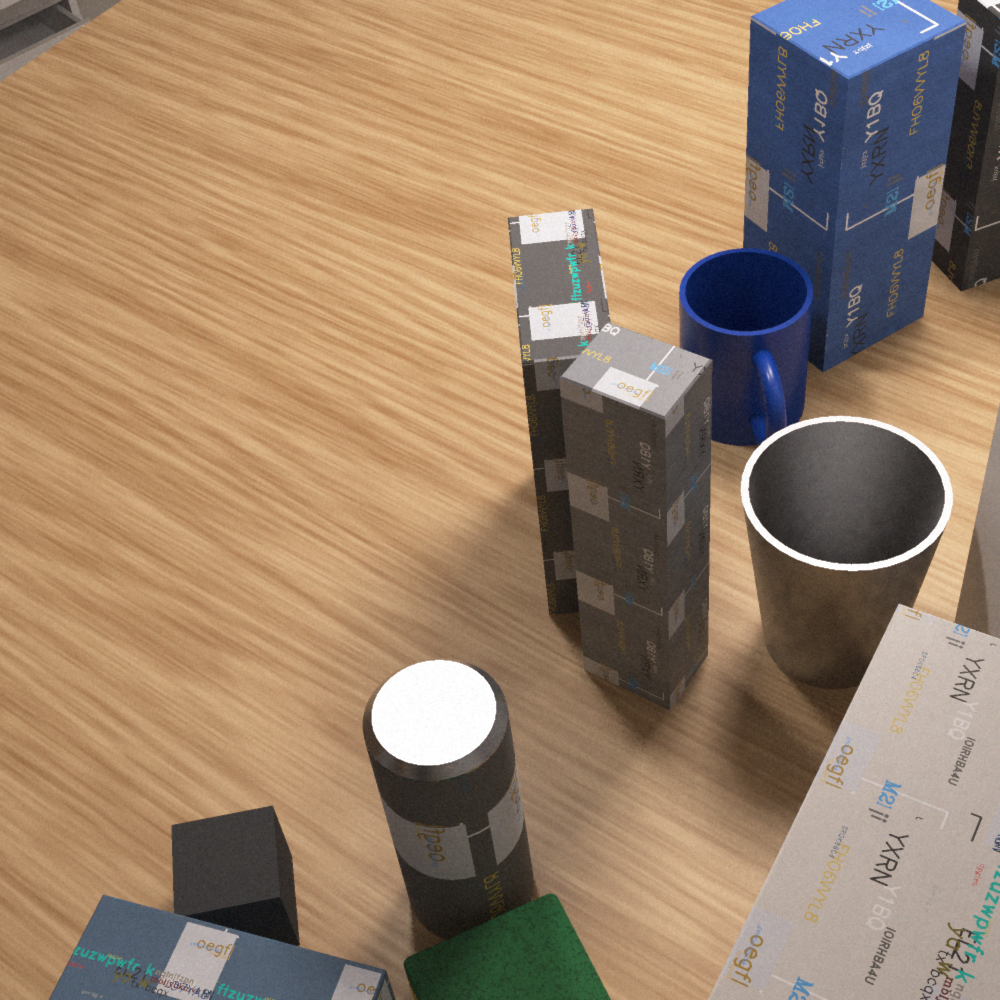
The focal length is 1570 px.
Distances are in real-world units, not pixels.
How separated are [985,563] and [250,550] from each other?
1.188 ft

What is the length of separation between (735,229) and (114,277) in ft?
1.242

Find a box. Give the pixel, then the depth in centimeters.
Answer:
(640, 508), 62.0 centimeters

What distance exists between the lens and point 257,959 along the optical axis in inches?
22.73

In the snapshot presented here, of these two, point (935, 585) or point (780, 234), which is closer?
point (935, 585)

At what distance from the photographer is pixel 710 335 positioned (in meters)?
0.771

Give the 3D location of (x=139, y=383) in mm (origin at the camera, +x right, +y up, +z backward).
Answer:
(-206, 66, -894)

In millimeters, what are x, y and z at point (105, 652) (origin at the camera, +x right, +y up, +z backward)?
(-193, -75, -767)

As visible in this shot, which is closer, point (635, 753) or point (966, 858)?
point (966, 858)

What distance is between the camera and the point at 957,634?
374 mm

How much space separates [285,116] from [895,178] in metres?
0.453

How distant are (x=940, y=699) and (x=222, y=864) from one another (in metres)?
0.361

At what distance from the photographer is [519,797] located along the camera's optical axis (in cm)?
60.3

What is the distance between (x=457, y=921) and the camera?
0.629m

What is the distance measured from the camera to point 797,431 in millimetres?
686

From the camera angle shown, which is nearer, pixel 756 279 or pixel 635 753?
pixel 635 753

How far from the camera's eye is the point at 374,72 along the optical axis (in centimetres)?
108.4

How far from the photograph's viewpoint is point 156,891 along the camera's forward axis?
2.221ft
